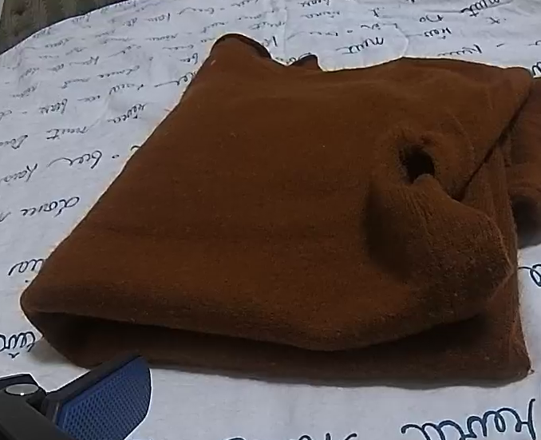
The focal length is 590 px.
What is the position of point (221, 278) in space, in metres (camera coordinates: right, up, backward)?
(-0.018, -0.021, -0.219)

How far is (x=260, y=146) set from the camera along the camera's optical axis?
293mm

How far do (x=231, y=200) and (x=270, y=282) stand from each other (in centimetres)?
5.8

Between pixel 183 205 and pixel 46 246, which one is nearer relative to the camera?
pixel 183 205

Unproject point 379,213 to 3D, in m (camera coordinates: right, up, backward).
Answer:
(0.039, 0.002, -0.212)

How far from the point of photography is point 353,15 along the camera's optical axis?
588 millimetres

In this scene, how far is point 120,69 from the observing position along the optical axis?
596mm

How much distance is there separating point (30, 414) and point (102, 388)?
0.031 meters

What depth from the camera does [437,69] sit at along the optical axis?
1.079 feet

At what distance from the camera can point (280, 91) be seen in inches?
13.74

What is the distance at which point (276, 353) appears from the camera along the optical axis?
209 mm

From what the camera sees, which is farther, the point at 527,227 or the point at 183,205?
the point at 183,205

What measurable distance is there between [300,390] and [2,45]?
1.327 meters

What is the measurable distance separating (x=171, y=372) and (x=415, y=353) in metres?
0.092

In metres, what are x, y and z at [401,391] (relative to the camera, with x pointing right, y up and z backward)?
(0.042, -0.057, -0.186)

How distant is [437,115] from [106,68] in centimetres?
46.2

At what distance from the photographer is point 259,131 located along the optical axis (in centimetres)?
30.3

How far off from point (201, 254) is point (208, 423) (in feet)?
0.225

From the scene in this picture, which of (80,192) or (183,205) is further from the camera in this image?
(80,192)

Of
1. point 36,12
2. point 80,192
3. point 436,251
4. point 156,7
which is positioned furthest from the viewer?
point 36,12

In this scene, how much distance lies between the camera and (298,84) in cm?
36.5

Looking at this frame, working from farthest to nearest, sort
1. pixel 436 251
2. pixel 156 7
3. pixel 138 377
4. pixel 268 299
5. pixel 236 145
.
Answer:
pixel 156 7 → pixel 236 145 → pixel 268 299 → pixel 436 251 → pixel 138 377

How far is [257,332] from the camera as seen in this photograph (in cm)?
20.2
